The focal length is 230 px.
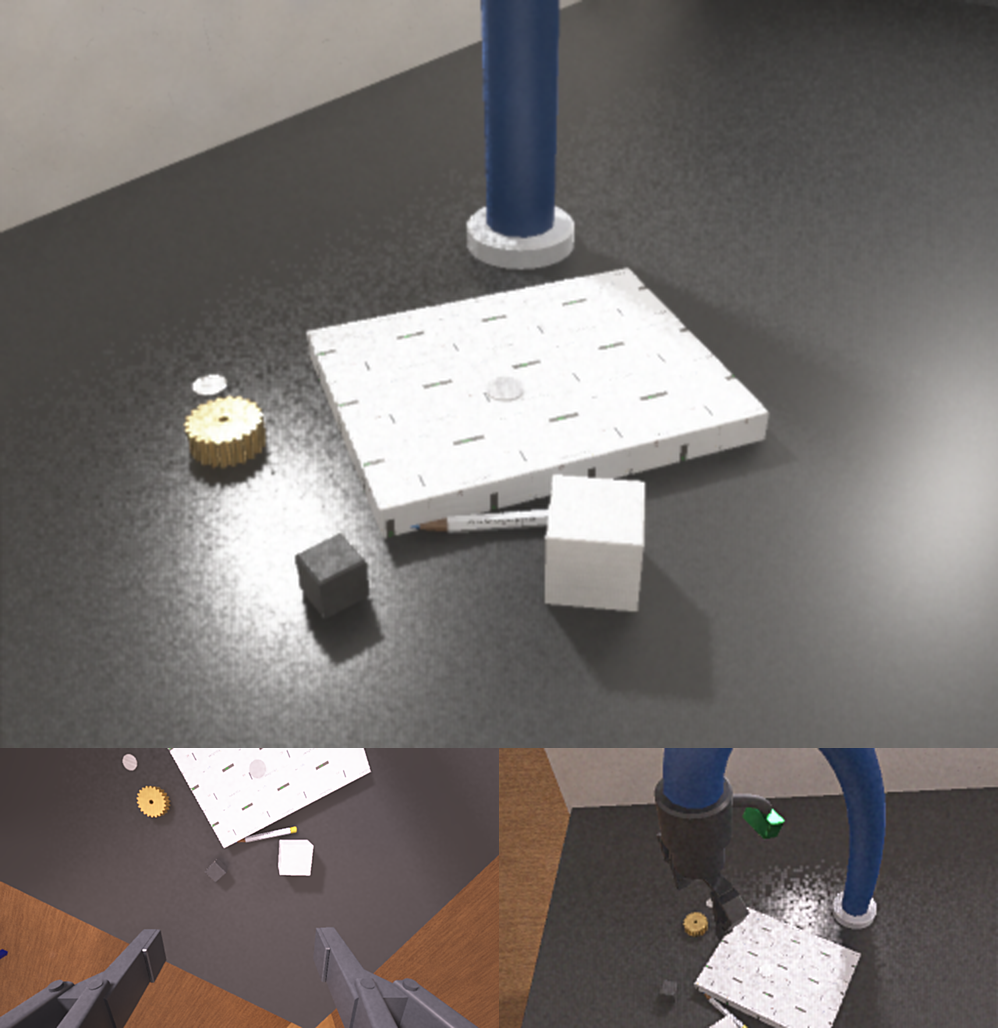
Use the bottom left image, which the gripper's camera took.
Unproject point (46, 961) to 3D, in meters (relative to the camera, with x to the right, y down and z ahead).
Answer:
(-1.557, 0.559, 1.763)

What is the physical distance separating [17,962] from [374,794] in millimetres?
2563

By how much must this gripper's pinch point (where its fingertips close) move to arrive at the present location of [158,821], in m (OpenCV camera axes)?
(-0.153, -0.148, 0.276)

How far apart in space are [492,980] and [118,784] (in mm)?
2419

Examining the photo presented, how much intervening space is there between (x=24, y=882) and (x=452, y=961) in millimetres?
2211

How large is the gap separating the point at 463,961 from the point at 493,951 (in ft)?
0.607

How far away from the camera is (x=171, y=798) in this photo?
38.8 centimetres

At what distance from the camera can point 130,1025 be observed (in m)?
1.985

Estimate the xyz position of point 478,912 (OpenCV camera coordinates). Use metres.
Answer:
(1.421, 0.157, 1.428)

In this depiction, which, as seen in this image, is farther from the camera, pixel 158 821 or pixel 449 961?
pixel 449 961

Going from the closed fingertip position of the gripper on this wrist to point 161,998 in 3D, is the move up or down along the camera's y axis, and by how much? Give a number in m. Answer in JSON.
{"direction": "down", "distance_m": 0.861}

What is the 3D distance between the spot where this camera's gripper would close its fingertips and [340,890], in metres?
0.355

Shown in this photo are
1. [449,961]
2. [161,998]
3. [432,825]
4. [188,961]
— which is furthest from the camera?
[161,998]

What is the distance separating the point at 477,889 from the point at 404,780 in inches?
59.85

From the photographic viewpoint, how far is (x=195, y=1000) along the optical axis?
1.837m

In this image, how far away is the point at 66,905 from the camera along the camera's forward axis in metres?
0.478

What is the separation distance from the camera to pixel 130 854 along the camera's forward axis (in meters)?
0.429

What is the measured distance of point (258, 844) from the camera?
0.409 m

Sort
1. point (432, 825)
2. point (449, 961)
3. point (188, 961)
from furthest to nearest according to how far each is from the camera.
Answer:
point (449, 961) → point (188, 961) → point (432, 825)

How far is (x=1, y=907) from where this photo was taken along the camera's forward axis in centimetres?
160.1

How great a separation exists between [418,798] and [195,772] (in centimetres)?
35.5

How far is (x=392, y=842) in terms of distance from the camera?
1.297 feet

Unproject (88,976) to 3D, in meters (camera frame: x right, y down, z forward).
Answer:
(-1.260, 0.692, 1.799)

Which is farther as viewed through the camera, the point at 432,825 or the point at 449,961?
the point at 449,961

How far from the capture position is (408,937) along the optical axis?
46.3 cm

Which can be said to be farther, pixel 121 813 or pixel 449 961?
pixel 449 961

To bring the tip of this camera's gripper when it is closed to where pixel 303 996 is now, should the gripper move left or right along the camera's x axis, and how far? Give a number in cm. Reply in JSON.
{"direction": "right", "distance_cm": 13.0}
